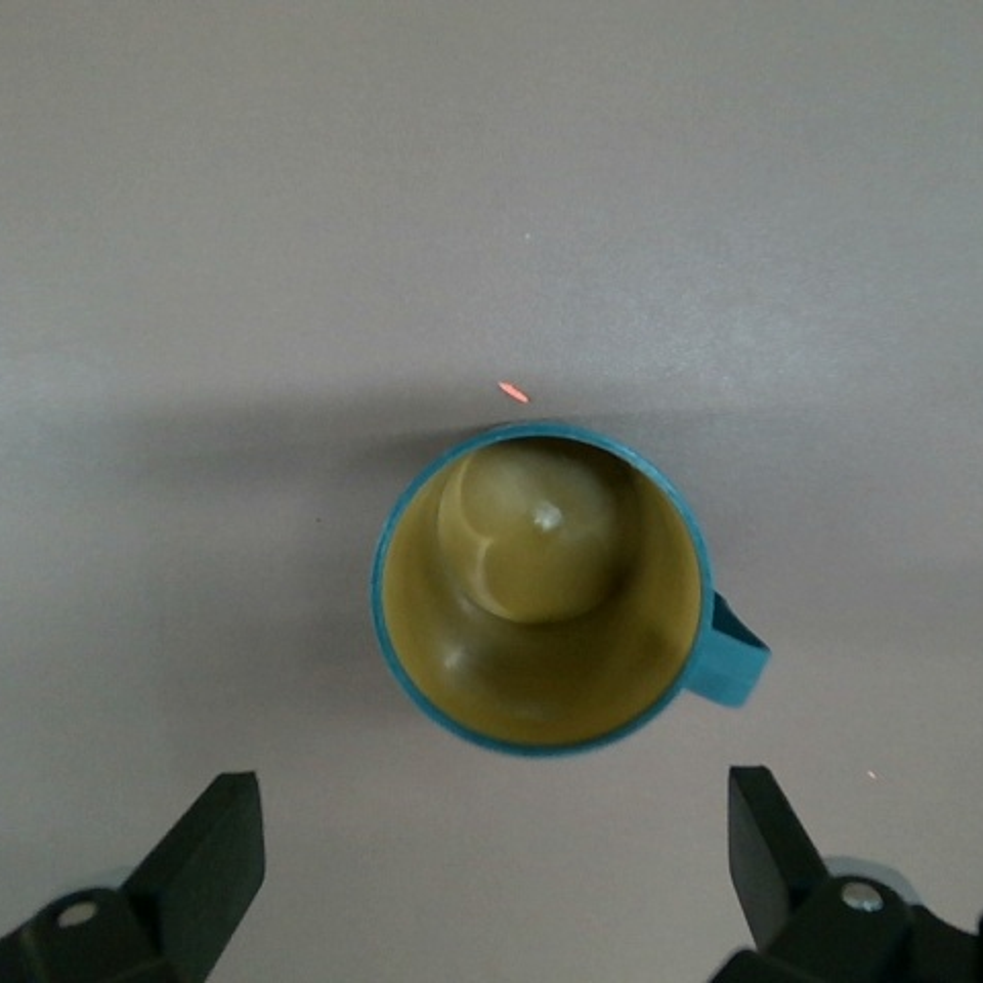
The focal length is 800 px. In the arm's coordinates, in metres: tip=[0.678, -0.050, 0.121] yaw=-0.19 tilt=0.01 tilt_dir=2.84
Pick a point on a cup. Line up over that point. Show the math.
Cup: at (545, 603)
Going straight down, the gripper lands at: (517, 622)
Error right in the picture: about 0.010 m
Error up in the picture: about 0.006 m
Picture right, in the arm's axes = (cos(yaw), sin(yaw)) = (cos(-0.19), sin(-0.19)) = (0.982, -0.189)
Picture up, in the arm's axes = (-sin(yaw), cos(yaw)) = (0.189, 0.982)
Move = error right * picture right + error up * picture up = 0.010 * (0.982, -0.189) + 0.006 * (0.189, 0.982) = (0.011, 0.004) m
New position = tip + move = (0.678, -0.050) + (0.011, 0.004) = (0.689, -0.046) m
Length of the move = sqrt(0.011^2 + 0.004^2) = 0.012 m
Lined up before the move (within 0.02 m)? 0.012 < 0.02, so yes
